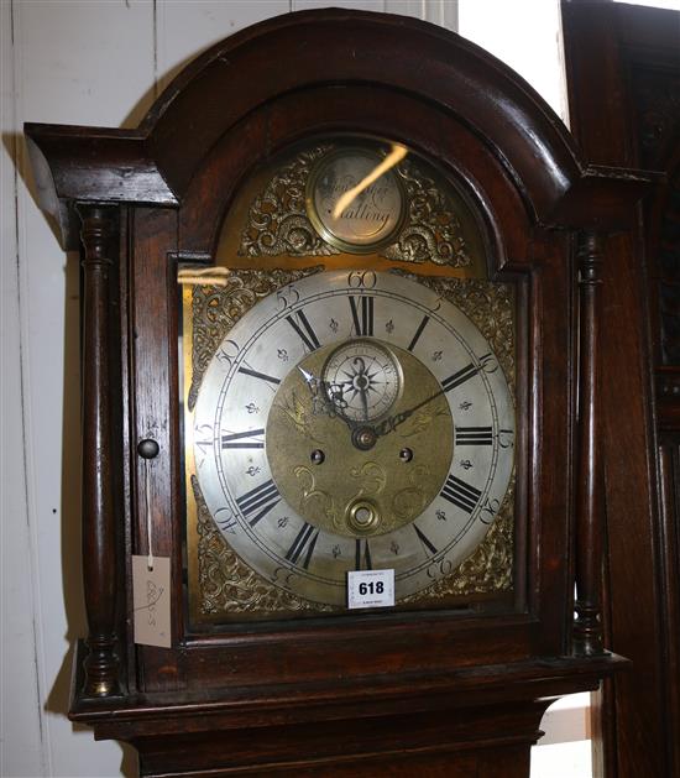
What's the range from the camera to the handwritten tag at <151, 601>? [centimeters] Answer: 111.8 cm.
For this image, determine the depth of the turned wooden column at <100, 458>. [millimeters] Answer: 1108 mm.
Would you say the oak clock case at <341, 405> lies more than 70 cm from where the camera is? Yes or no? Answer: Yes.
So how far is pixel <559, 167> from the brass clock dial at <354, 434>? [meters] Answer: 0.317 m.
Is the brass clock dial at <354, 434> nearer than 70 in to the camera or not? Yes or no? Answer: Yes.
